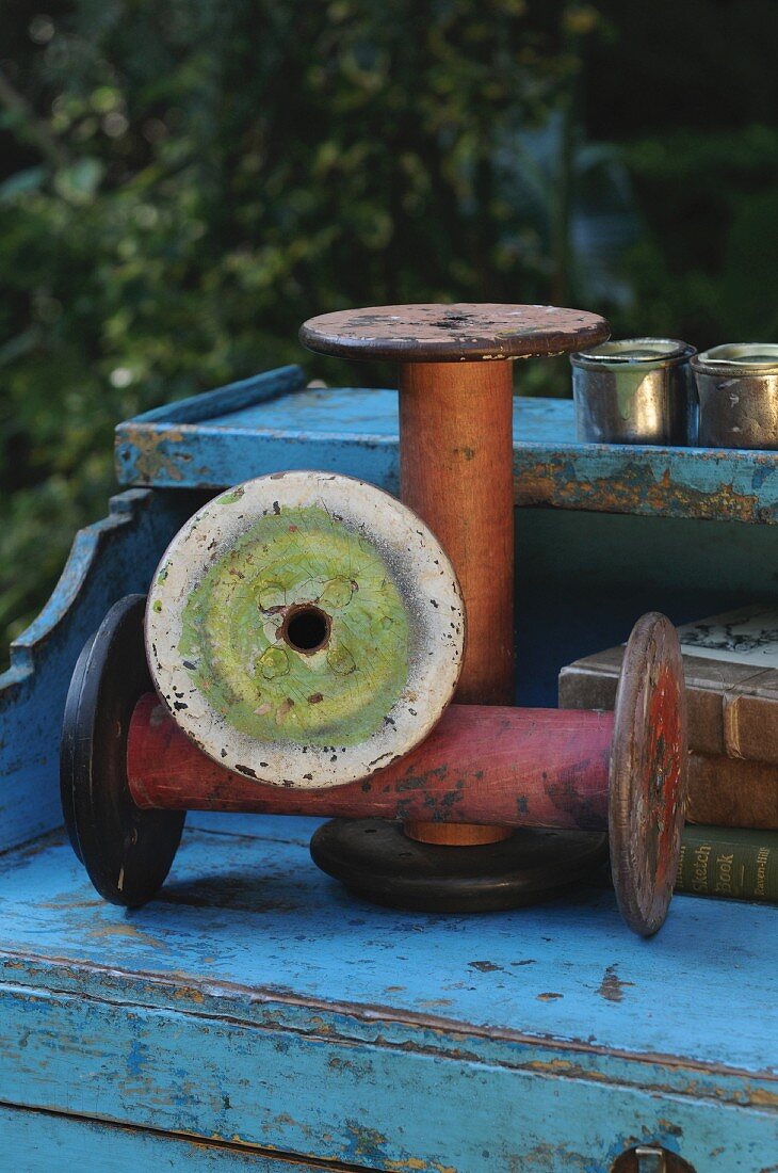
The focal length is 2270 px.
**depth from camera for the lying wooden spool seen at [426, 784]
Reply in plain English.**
The camera is 0.882 m from the lying wooden spool seen at [426, 784].

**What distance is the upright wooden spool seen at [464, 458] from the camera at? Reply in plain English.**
Looks like 0.901 m.

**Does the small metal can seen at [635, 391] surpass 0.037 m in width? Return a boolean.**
True

